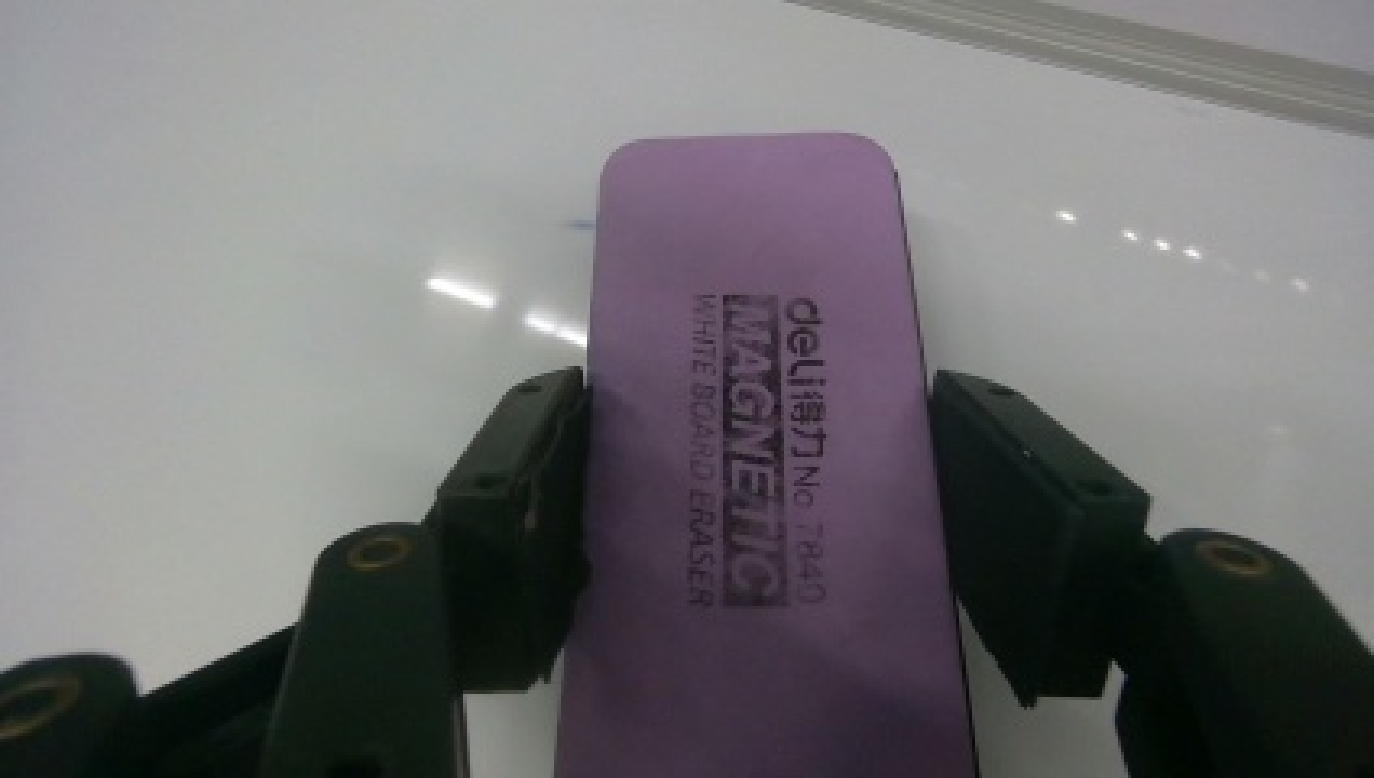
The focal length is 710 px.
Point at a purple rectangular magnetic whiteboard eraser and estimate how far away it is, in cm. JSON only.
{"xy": [759, 659], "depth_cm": 8.4}
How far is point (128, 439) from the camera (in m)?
0.138
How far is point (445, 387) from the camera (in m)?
0.138
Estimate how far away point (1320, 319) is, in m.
0.135
